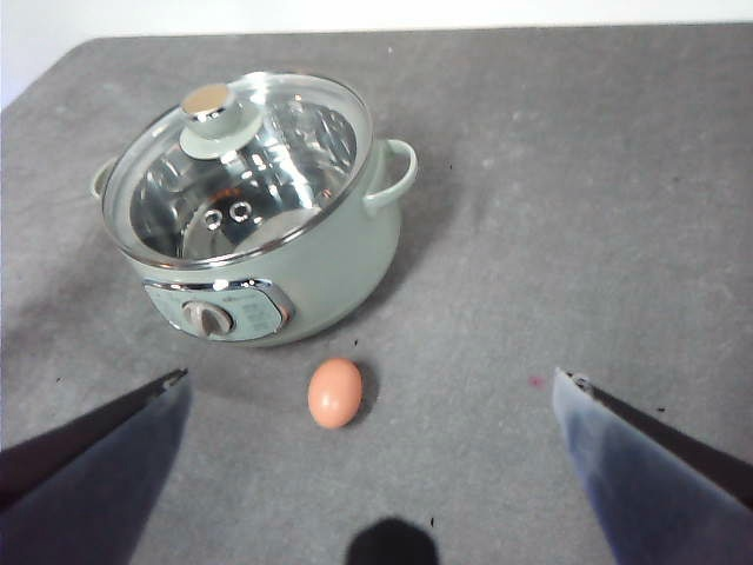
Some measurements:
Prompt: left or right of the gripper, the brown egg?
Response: Left

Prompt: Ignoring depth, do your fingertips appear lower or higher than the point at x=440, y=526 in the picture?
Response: Higher

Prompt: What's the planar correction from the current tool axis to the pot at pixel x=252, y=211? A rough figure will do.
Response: Left: 13 centimeters, down: 6 centimeters

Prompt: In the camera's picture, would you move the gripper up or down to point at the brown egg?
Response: Down

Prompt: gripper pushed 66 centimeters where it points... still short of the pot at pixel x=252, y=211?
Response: No

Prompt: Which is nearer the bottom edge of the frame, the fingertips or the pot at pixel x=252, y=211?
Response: The fingertips

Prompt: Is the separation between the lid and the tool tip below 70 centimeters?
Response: Yes

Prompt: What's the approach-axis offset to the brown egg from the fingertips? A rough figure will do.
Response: 24 centimeters

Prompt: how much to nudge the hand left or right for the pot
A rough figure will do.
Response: Left: 13 centimeters

